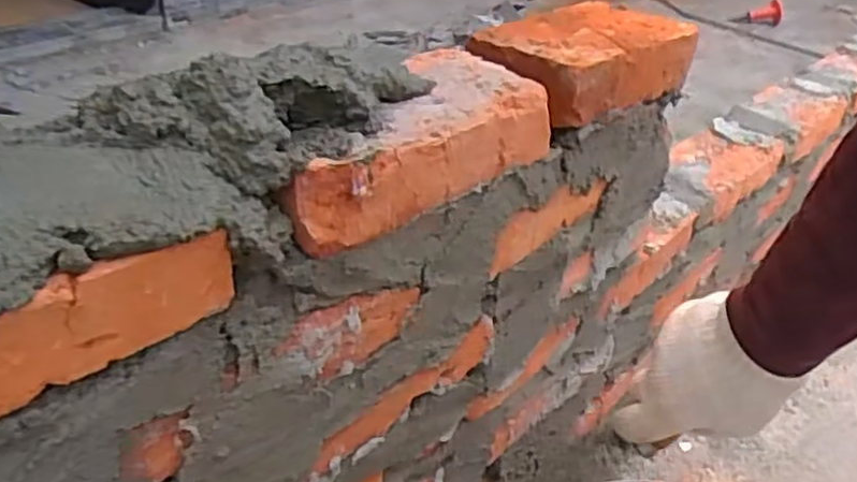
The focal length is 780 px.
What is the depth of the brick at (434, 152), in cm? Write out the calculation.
Edge pixels: (286, 212), (542, 85)
Actual size ≈ 17.1 cm
Size in the image = √((542 − 286)² + (212 − 85)²) = 286 px
Depth = focal length × actual size ÷ size in the image = 780 × 17.1 ÷ 286 = 46.6 cm
